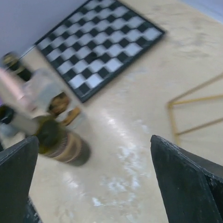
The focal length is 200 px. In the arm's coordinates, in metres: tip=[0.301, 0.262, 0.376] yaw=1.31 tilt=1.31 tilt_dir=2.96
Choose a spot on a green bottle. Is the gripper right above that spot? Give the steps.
Green bottle: pixel (59, 139)
Going straight down, the gripper lands at: (138, 196)
Error right in the image ≈ -0.112 m
Error up in the image ≈ 0.080 m
Image right, in the arm's axes = (cos(yaw), sin(yaw)) = (cos(1.31), sin(1.31)) = (0.258, 0.966)
Image up, in the arm's axes = (-sin(yaw), cos(yaw)) = (-0.966, 0.258)
Move = error right × image right + error up × image up = -0.112 × (0.258, 0.966) + 0.080 × (-0.966, 0.258) = (-0.106, -0.088) m
Target = tip + move = (0.301, 0.262) + (-0.106, -0.088) = (0.195, 0.174) m
Distance to move = √((-0.106)² + (-0.088)²) = 0.138 m
Lined up (within 0.02 m)? 0.138 ≥ 0.02, so no
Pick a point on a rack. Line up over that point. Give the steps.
Rack: pixel (210, 97)
Going straight down, the gripper lands at: (138, 196)
Error right in the image ≈ 0.196 m
Error up in the image ≈ 0.213 m
Image right, in the arm's axes = (cos(yaw), sin(yaw)) = (cos(1.31), sin(1.31)) = (0.258, 0.966)
Image up, in the arm's axes = (-sin(yaw), cos(yaw)) = (-0.966, 0.258)
Move = error right × image right + error up × image up = 0.196 × (0.258, 0.966) + 0.213 × (-0.966, 0.258) = (-0.155, 0.244) m
Target = tip + move = (0.301, 0.262) + (-0.155, 0.244) = (0.146, 0.506) m
Distance to move = √((-0.155)² + 0.244²) = 0.289 m
Lined up already (within 0.02 m)? 0.289 ≥ 0.02, so no
